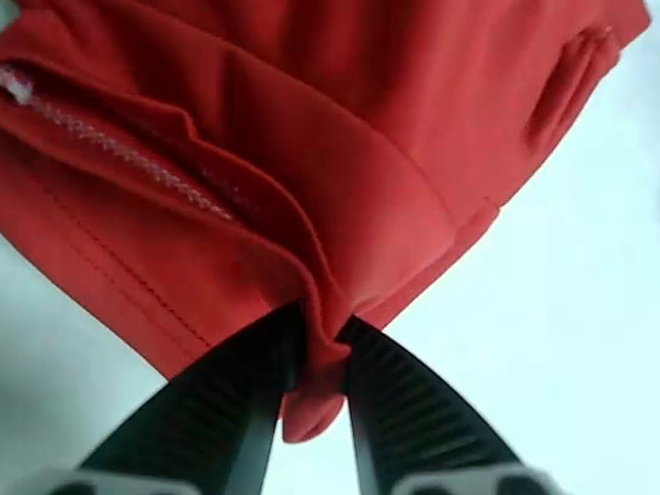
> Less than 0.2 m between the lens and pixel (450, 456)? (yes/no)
Yes
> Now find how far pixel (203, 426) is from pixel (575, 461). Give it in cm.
roughly 15.0 cm
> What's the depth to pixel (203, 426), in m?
It's about 0.092 m away.
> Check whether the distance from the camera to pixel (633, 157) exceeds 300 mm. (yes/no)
No
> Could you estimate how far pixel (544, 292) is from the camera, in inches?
6.9 in, roughly.
